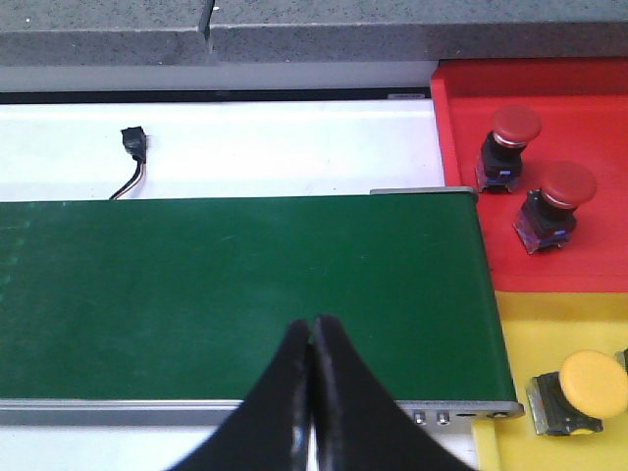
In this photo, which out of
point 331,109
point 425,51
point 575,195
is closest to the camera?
point 575,195

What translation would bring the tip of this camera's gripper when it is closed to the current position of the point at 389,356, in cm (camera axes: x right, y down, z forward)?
(4.5, 4.9, 17.9)

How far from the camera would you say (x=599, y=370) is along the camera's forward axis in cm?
27.5

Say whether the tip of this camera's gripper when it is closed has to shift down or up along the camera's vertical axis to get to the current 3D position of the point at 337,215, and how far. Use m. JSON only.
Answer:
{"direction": "up", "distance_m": 0.038}

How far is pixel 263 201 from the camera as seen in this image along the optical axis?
361 millimetres

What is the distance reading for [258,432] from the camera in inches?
2.71

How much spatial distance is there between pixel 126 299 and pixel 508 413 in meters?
0.249

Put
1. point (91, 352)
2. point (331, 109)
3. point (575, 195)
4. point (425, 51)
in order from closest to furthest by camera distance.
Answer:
1. point (91, 352)
2. point (575, 195)
3. point (425, 51)
4. point (331, 109)

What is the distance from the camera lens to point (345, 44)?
446 millimetres

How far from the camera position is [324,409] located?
0.274 feet

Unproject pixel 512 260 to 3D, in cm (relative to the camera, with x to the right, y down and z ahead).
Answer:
(16.5, 3.0, 39.7)

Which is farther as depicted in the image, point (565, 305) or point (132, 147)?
point (132, 147)

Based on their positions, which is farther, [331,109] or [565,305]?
[331,109]

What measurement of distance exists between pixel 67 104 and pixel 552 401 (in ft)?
1.745

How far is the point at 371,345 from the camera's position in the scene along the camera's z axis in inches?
11.81

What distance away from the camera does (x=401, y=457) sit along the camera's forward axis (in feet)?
0.204

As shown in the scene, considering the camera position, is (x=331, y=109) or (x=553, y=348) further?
(x=331, y=109)

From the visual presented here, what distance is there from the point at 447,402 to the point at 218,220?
0.196m

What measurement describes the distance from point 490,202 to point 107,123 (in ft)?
1.285

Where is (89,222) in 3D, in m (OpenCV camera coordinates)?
(-0.163, -0.001, 0.358)

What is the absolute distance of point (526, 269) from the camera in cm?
39.2

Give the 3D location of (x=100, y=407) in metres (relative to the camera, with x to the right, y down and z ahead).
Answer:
(-0.126, 0.110, 0.293)

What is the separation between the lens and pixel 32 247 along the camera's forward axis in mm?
349

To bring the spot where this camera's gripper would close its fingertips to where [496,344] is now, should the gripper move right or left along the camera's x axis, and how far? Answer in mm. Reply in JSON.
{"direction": "right", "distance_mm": 110}

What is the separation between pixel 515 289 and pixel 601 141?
0.206m

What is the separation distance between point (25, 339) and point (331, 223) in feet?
0.705

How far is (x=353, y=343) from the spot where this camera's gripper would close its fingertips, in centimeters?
19.1
